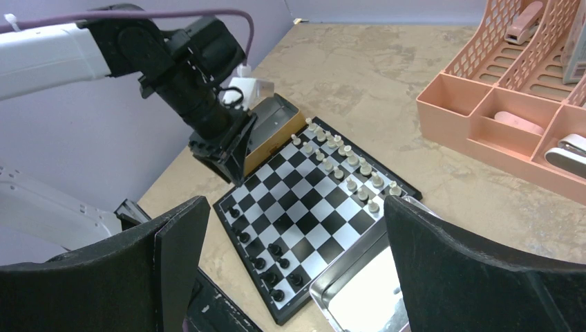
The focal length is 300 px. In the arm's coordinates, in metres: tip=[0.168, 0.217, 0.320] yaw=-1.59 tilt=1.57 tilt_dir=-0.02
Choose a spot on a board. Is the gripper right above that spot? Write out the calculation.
Board: pixel (302, 212)
Spot straight below the gripper: (398, 324)
Error right in the image ≈ -0.122 m
Error up in the image ≈ 0.182 m
Image right, in the arm's axes = (cos(yaw), sin(yaw)) = (cos(-1.59), sin(-1.59)) = (-0.019, -1.000)
Image up, in the arm's axes = (-sin(yaw), cos(yaw)) = (1.000, -0.019)
Move = error right × image right + error up × image up = -0.122 × (-0.019, -1.000) + 0.182 × (1.000, -0.019) = (0.184, 0.119) m
New position = tip + move = (0.168, 0.217) + (0.184, 0.119) = (0.352, 0.336) m
Distance to move = √(0.184² + 0.119²) = 0.219 m
Lined up (within 0.02 m)? 0.219 ≥ 0.02, so no
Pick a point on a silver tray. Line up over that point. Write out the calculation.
Silver tray: pixel (354, 290)
Spot straight below the gripper: (398, 324)
Error right in the image ≈ -0.051 m
Error up in the image ≈ 0.048 m
Image right, in the arm's axes = (cos(yaw), sin(yaw)) = (cos(-1.59), sin(-1.59)) = (-0.019, -1.000)
Image up, in the arm's axes = (-sin(yaw), cos(yaw)) = (1.000, -0.019)
Move = error right × image right + error up × image up = -0.051 × (-0.019, -1.000) + 0.048 × (1.000, -0.019) = (0.049, 0.050) m
New position = tip + move = (0.168, 0.217) + (0.049, 0.050) = (0.217, 0.267) m
Distance to move = √(0.049² + 0.050²) = 0.070 m
Lined up before moving (within 0.02 m)? 0.070 ≥ 0.02, so no
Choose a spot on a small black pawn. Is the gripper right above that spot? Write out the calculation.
Small black pawn: pixel (277, 295)
Spot straight below the gripper: (398, 324)
Error right in the image ≈ -0.163 m
Error up in the image ≈ 0.051 m
Image right, in the arm's axes = (cos(yaw), sin(yaw)) = (cos(-1.59), sin(-1.59)) = (-0.019, -1.000)
Image up, in the arm's axes = (-sin(yaw), cos(yaw)) = (1.000, -0.019)
Move = error right × image right + error up × image up = -0.163 × (-0.019, -1.000) + 0.051 × (1.000, -0.019) = (0.054, 0.162) m
New position = tip + move = (0.168, 0.217) + (0.054, 0.162) = (0.222, 0.379) m
Distance to move = √(0.054² + 0.162²) = 0.171 m
Lined up (within 0.02 m)? 0.171 ≥ 0.02, so no
